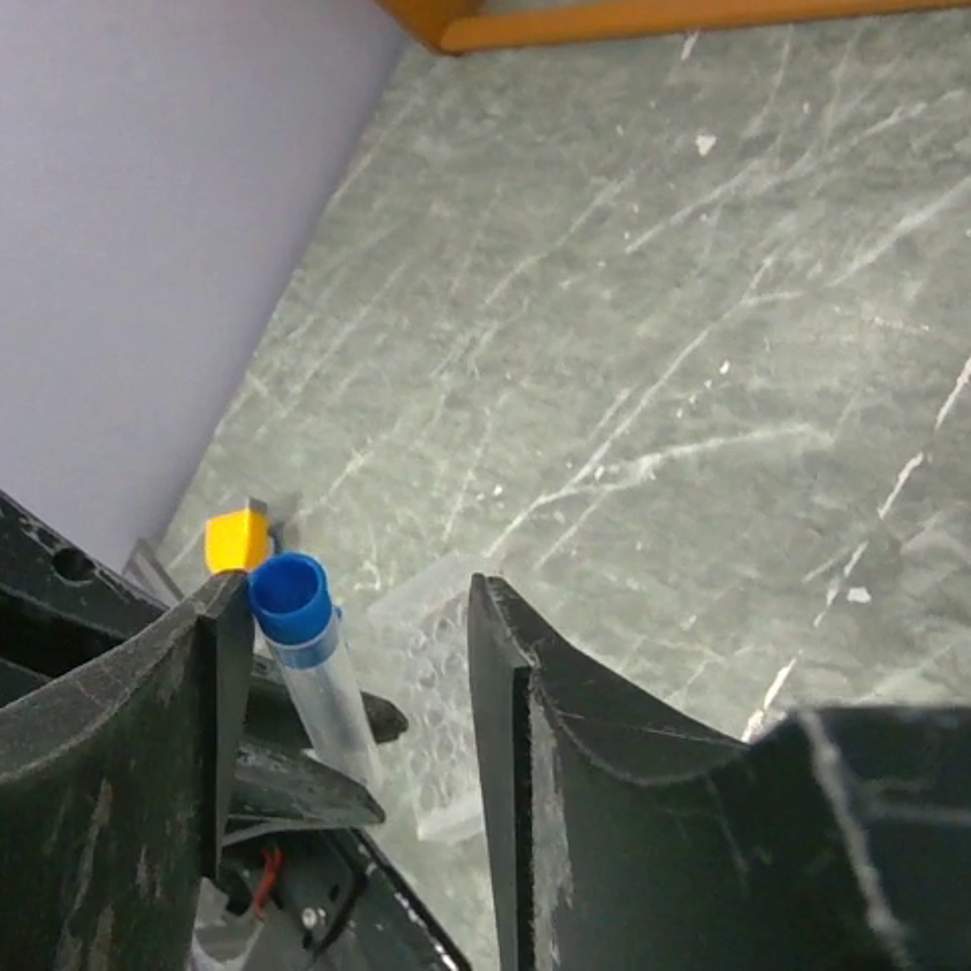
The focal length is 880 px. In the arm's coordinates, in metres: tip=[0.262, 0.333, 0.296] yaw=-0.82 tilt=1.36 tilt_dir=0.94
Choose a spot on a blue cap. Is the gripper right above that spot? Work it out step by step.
Blue cap: at (288, 581)
Spot straight below the gripper: (362, 591)
Error right in the image ≈ -0.006 m
Error up in the image ≈ 0.001 m
Image right, in the arm's axes = (cos(yaw), sin(yaw)) = (cos(-0.82), sin(-0.82)) = (0.682, -0.731)
Image up, in the arm's axes = (-sin(yaw), cos(yaw)) = (0.731, 0.682)
Move = error right × image right + error up × image up = -0.006 × (0.682, -0.731) + 0.001 × (0.731, 0.682) = (-0.003, 0.005) m
New position = tip + move = (0.262, 0.333) + (-0.003, 0.005) = (0.259, 0.338) m
Length of the move = √((-0.003)² + 0.005²) = 0.006 m
Lined up (within 0.02 m)? 0.006 < 0.02, so yes
